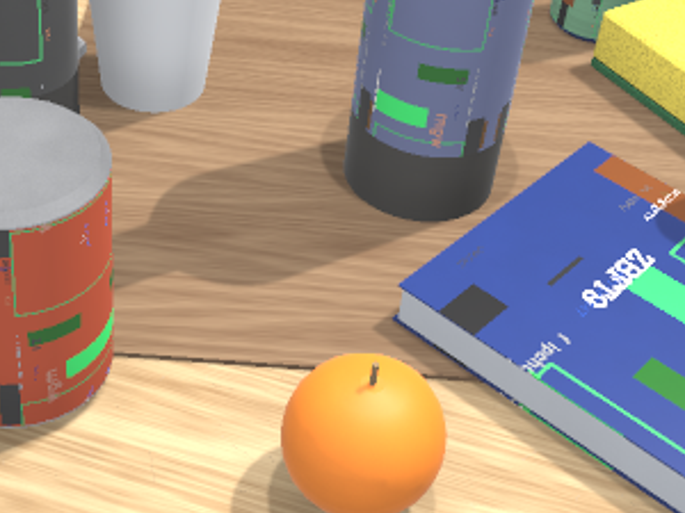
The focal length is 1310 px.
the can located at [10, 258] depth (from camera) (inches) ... 17.9
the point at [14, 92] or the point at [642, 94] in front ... point at [14, 92]
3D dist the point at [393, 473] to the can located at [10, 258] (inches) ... 6.0
